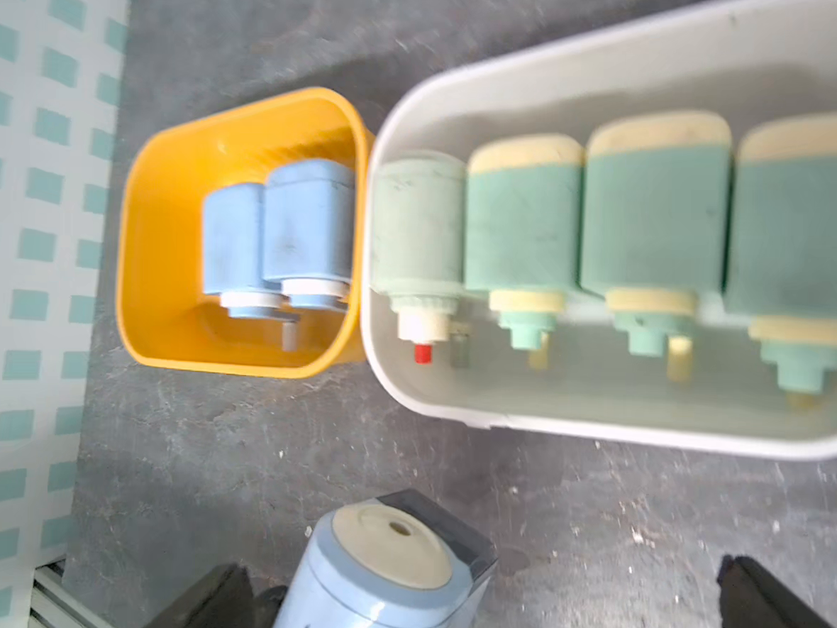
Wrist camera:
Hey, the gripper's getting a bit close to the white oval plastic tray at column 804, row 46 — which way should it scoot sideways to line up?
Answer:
right
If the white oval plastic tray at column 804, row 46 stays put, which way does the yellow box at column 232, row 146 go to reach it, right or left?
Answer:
right
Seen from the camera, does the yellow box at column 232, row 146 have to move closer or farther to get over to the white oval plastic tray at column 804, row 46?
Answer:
closer
